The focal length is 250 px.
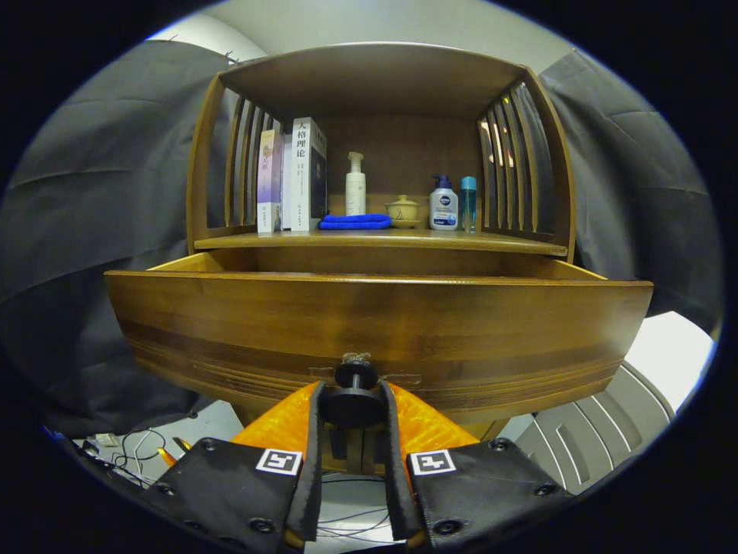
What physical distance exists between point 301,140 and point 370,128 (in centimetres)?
25.4

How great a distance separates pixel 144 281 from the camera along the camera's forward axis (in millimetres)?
150

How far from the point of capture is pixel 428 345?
0.478ft

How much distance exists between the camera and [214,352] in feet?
0.514

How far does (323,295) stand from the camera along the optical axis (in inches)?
5.61

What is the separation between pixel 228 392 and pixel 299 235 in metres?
0.226

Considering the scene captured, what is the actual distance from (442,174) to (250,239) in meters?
0.500

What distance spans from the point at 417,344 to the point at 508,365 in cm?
7.3

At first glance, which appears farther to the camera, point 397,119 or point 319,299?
point 397,119

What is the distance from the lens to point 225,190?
37.9 cm

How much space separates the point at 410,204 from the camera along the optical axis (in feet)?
1.671

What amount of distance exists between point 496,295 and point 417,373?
76 millimetres

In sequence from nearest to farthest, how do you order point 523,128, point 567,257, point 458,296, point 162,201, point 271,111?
1. point 458,296
2. point 567,257
3. point 523,128
4. point 271,111
5. point 162,201

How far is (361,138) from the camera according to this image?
561mm

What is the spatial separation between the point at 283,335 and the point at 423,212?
541mm

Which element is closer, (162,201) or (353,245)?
(353,245)

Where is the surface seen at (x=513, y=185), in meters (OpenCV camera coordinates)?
(0.292, -0.214, 0.418)

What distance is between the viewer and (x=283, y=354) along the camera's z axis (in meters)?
0.153

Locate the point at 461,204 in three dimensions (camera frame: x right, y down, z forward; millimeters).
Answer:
(208, -188, 519)

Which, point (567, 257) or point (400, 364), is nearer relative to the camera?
point (400, 364)

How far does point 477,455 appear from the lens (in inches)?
2.15

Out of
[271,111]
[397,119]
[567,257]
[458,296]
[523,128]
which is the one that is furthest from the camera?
[397,119]

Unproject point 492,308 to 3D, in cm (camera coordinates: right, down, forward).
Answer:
(7.5, 2.1, 14.0)
